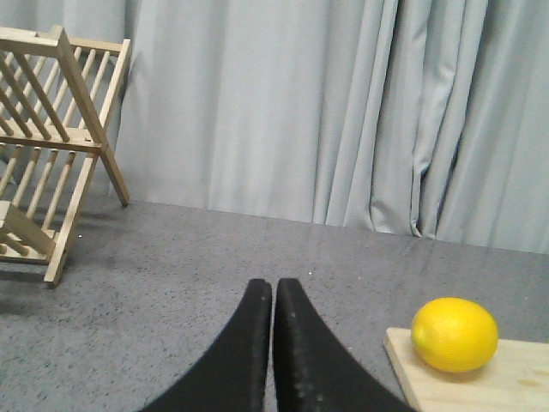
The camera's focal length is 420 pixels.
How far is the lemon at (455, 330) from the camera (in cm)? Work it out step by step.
Physical size ≈ 6.8 cm
Endpoints: (455, 297), (455, 374)
Size in the image = 374 - 297 = 77 px
Distance from the camera = focal length × physical size / size in the image = 420 × 6.8 / 77 = 37.1 cm
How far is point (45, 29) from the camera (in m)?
0.705
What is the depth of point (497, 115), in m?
0.742
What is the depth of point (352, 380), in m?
0.070
